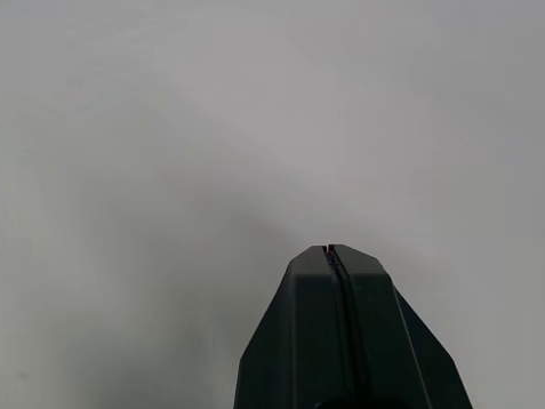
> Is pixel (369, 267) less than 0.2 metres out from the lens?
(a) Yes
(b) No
(a)
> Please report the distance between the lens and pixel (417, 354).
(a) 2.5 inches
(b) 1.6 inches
(a)
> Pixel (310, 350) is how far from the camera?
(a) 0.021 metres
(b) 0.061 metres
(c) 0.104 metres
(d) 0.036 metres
(b)
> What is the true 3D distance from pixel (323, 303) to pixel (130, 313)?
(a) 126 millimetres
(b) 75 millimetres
(b)
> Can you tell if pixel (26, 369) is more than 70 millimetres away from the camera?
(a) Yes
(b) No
(a)
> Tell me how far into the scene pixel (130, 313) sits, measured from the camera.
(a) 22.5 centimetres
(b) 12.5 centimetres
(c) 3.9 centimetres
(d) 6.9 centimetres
(b)
